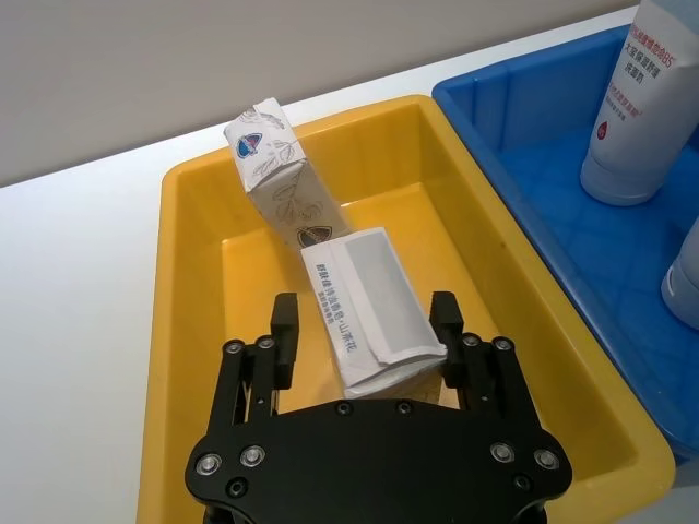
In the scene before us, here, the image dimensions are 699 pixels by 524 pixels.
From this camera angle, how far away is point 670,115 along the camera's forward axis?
0.739 ft

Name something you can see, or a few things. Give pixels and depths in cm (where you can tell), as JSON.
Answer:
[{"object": "grey-panel pack", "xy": [365, 312], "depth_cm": 14.7}, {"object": "patterned pack", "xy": [277, 179]}, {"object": "small yellow bin", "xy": [187, 328], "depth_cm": 22.3}]

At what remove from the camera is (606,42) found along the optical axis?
282mm

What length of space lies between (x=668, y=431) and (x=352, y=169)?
9.06 inches

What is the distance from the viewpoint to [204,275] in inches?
10.71

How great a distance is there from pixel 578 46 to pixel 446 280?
18.2 centimetres

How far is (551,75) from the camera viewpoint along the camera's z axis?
0.292 m

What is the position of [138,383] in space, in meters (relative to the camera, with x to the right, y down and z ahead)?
(-0.135, 0.078, 0.274)

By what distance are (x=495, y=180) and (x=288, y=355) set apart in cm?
14.7

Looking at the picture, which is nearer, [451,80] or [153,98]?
[451,80]

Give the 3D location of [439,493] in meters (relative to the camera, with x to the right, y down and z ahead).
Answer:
(0.020, 0.050, 0.092)

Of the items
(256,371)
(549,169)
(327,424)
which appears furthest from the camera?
(549,169)

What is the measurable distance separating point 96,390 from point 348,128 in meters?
0.236

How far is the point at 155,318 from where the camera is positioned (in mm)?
210

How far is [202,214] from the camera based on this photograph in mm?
303

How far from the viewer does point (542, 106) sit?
0.310 m

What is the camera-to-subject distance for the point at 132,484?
23.6 cm

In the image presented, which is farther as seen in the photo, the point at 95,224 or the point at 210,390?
the point at 95,224
